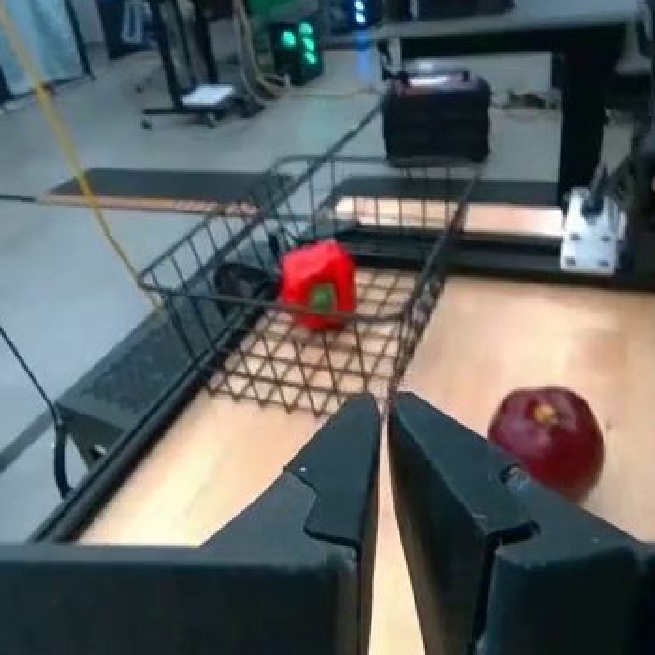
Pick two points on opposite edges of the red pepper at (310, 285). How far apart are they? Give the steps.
True span ≈ 7.0 cm
Edge pixels: (281, 285), (354, 285)
Span in pixels = 354 − 281 = 73 px
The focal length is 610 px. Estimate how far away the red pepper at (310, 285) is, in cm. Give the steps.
Depth = focal length × true span / span in pixels = 610 × 7.0 / 73 = 58.5 cm
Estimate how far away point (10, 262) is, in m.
2.896
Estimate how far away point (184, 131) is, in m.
4.337
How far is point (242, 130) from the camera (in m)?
4.207
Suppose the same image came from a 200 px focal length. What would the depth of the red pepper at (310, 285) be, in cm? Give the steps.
Depth = focal length × true span / span in pixels = 200 × 7.0 / 73 = 19.2 cm
